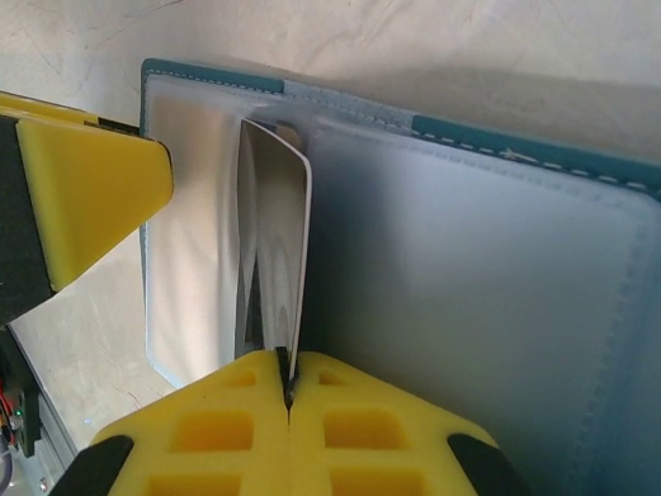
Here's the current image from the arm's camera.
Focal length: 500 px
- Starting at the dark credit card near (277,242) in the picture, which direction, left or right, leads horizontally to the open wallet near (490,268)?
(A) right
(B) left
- (A)
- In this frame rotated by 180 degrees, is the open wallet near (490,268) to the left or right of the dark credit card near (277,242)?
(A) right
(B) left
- (B)
